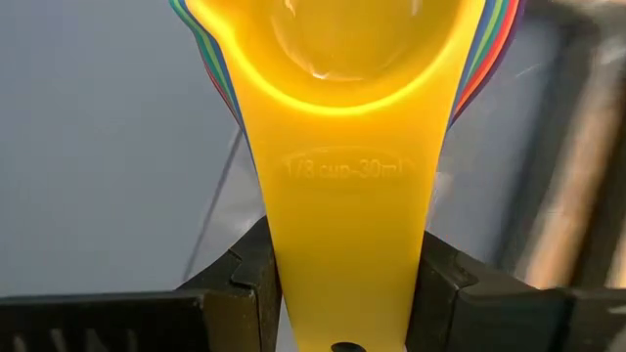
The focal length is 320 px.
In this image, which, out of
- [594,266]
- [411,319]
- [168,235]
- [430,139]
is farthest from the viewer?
[168,235]

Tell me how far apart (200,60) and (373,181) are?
0.827ft

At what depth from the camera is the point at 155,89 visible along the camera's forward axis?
0.275m

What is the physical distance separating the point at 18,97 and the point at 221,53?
0.340m

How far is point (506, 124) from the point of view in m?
0.238

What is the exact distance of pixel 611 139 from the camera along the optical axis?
0.717ft

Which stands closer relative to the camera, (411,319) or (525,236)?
(411,319)

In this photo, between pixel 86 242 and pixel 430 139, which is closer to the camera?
pixel 430 139

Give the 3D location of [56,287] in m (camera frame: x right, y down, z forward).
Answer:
(-0.225, 0.099, 0.280)

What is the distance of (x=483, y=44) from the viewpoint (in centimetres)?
6.2

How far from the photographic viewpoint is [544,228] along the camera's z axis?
222mm

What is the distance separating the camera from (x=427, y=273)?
0.073 meters

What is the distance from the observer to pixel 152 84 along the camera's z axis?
0.275 metres

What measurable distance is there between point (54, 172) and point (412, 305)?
0.327 metres

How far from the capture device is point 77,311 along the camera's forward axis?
1.35 inches

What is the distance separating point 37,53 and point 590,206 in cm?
46.3

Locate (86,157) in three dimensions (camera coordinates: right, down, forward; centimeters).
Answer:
(-19.8, -1.5, 28.0)

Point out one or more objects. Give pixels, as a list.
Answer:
- nested measuring cups [341,59]
